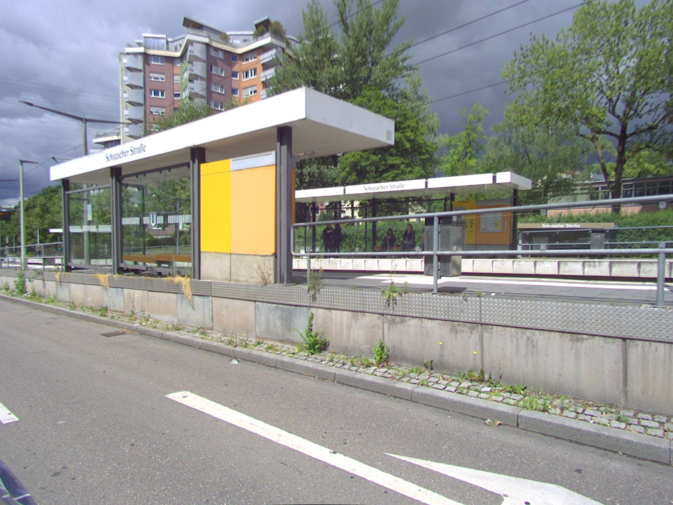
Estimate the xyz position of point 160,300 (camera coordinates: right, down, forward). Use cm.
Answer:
(-360, 95, 843)

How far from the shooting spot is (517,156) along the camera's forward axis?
34.1 meters

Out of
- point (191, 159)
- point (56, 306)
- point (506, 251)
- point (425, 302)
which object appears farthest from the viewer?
point (56, 306)

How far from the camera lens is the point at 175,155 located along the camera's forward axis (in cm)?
851

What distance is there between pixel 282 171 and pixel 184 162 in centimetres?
281

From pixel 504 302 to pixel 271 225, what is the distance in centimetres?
353

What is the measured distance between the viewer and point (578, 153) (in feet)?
110

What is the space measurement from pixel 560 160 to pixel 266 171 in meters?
31.1

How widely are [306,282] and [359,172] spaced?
31164 millimetres

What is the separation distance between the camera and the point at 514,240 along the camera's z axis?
583 inches

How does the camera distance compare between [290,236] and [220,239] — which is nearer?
[290,236]

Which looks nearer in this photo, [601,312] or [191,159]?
[601,312]

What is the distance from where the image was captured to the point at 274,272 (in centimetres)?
633

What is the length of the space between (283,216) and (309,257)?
81 cm

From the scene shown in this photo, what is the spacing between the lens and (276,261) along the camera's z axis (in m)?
6.35

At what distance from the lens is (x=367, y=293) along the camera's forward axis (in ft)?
17.0

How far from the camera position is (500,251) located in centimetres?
431

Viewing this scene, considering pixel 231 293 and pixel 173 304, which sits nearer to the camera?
pixel 231 293

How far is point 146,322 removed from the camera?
8.35 metres

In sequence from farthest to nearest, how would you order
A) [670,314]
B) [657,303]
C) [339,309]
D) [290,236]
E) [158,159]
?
[158,159] → [290,236] → [339,309] → [657,303] → [670,314]

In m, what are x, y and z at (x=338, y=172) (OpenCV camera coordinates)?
(0.13, -6.79, 36.81)

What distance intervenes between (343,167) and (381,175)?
137 inches

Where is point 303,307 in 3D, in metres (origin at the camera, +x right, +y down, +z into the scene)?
(-0.48, 0.76, 5.95)
